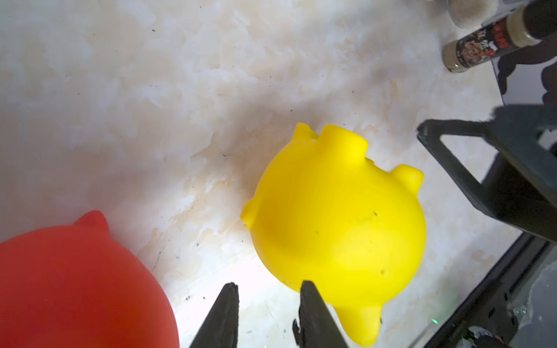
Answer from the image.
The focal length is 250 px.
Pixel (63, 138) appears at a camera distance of 15.1 cm.
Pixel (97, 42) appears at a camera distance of 15.7 cm.
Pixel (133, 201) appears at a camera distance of 16.9 cm.
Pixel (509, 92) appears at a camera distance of 43.0 cm.
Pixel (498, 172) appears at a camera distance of 18.8 cm.
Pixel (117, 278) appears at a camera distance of 10.5 cm.
